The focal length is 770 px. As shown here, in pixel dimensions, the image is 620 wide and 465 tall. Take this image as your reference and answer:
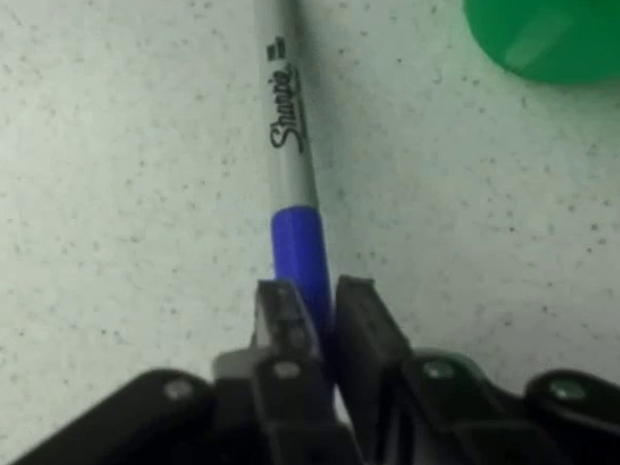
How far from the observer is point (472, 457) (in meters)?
0.10

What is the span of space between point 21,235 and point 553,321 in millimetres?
156

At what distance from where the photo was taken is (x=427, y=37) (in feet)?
0.77

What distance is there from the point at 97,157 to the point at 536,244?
0.13 metres

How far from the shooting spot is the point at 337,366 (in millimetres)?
171

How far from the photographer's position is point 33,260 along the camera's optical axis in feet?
0.75

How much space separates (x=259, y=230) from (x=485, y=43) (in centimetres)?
8.0

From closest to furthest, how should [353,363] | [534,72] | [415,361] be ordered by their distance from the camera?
1. [415,361]
2. [353,363]
3. [534,72]

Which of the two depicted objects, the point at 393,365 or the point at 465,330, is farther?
the point at 465,330

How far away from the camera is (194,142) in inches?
9.11

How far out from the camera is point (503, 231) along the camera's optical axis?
22.9 centimetres

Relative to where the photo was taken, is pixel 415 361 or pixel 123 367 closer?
pixel 415 361

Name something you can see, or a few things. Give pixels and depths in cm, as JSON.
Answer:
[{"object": "marker", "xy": [281, 89], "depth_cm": 21.3}]

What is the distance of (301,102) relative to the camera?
8.40 inches

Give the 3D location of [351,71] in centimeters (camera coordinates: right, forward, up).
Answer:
(1.1, 23.4, 4.8)

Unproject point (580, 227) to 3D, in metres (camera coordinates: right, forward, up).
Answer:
(0.073, 0.229, 0.001)

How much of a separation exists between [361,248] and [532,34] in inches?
2.90

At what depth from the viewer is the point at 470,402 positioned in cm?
12.5
